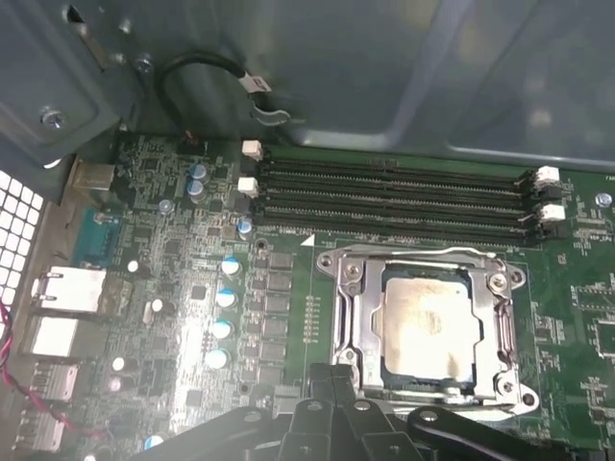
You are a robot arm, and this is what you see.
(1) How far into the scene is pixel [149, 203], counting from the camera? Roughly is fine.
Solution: It's roughly 0.19 m from the lens.
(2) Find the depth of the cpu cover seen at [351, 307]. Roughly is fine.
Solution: Looks like 0.17 m.
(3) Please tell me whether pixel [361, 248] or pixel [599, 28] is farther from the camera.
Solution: Pixel [361, 248], by depth.
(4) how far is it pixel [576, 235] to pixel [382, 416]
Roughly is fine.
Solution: It comes to 0.16 m.
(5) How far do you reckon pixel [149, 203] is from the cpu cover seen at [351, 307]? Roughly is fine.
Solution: Around 0.11 m.
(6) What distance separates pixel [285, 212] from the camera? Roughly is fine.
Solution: 0.19 m, roughly.
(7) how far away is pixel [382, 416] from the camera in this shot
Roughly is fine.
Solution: The camera is 0.11 m from pixel [382, 416].
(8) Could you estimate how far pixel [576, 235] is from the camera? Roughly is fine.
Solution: It's roughly 0.19 m from the lens.
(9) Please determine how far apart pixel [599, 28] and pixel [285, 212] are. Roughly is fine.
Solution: Estimated: 0.14 m.
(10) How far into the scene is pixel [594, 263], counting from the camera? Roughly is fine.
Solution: That's 0.19 m.
